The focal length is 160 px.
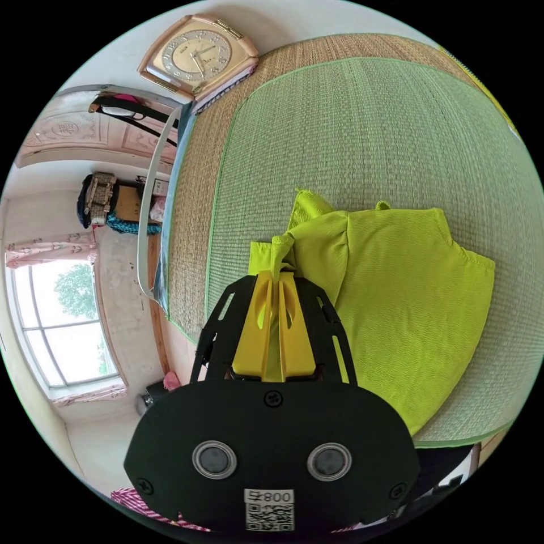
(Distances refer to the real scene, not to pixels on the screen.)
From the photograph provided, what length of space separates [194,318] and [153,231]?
1.789m

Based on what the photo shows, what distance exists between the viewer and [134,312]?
1.783m

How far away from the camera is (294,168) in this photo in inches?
8.32

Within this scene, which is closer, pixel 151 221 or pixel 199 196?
pixel 199 196

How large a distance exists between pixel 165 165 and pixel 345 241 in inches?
67.79

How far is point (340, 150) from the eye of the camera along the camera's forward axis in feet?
0.555

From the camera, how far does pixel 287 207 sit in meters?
0.226

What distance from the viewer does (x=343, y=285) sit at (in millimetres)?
175

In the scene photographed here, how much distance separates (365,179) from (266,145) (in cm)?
19.1

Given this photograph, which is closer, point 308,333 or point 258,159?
point 308,333

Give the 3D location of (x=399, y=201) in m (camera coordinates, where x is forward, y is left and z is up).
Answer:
(0.141, -0.147, 0.088)

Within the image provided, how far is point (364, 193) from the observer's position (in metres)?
0.164

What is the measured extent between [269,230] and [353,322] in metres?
0.180

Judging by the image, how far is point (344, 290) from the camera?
0.577 feet

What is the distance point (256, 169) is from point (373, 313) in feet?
0.965

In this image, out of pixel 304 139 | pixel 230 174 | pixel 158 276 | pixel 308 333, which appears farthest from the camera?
pixel 158 276

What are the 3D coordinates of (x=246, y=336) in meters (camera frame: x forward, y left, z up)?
(0.073, 0.013, -0.029)

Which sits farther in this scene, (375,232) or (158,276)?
(158,276)

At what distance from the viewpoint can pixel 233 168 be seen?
282mm

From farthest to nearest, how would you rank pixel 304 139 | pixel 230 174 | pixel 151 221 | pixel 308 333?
pixel 151 221 > pixel 230 174 > pixel 304 139 > pixel 308 333

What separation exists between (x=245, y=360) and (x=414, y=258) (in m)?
0.189

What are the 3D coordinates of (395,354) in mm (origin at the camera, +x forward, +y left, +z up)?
(146, -147, -95)

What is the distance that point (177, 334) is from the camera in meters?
1.870
